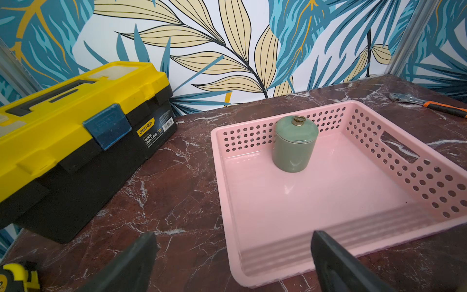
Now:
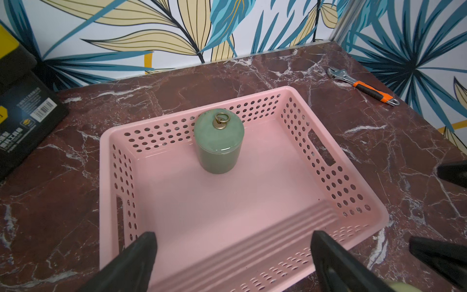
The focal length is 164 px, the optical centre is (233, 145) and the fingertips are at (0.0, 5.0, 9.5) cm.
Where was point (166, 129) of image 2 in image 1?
[251, 132]
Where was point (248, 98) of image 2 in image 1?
[316, 110]
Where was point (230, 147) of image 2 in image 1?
[307, 140]
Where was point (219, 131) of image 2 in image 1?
[297, 127]
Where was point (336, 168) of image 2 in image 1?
[422, 163]
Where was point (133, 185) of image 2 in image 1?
[225, 173]
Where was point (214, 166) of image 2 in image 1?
[292, 159]
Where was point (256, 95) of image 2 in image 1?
[323, 107]
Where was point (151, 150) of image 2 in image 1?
[235, 151]
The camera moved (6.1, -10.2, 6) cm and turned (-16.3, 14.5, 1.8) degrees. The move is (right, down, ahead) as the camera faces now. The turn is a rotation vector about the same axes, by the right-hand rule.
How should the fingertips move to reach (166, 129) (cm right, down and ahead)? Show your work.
Match in image 1: (251, 132)
Lens distortion: small
With the camera's turn undone = (251, 132) rotated by (16.3, -14.5, -1.8) degrees = (208, 82)
Disparity in y = 82 − 129 = -47 px
Pixels from centre = 82 − 145 = -63 px
Depth = (focal length × move down − pixels from centre × move ahead) ÷ disparity = (164 × (-10.2) − (-63) × 6) ÷ (-47) = (-1672.8 − (-378)) ÷ (-47) = -1294.8 ÷ (-47) = 27.5 cm
Right of the camera ≈ -11.1 cm
Down from the camera ≈ -2.5 cm
From the fingertips = (right, down, depth) − fingertips = (-11.1, -2.5, 27.5) − (0.0, 5.0, 9.5) = (-11.1, -7.5, 18.0) cm
Between the fingers? no
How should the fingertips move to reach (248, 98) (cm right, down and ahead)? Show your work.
Match in image 1: (316, 110)
Lens distortion: small
With the camera's turn undone = (316, 110) rotated by (16.3, -14.5, -1.8) degrees = (273, 60)
Disparity in y = 60 − 98 = -38 px
Pixels from centre = 60 − 145 = -85 px
Depth = (focal length × move down − pixels from centre × move ahead) ÷ disparity = (164 × (-10.2) − (-85) × 6) ÷ (-38) = (-1672.8 − (-510)) ÷ (-38) = -1162.8 ÷ (-38) = 30.6 cm
Right of the camera ≈ 2.8 cm
Down from the camera ≈ -8.1 cm
From the fingertips = (right, down, depth) − fingertips = (2.8, -8.1, 30.6) − (0.0, 5.0, 9.5) = (2.8, -13.1, 21.1) cm
Between the fingers? no
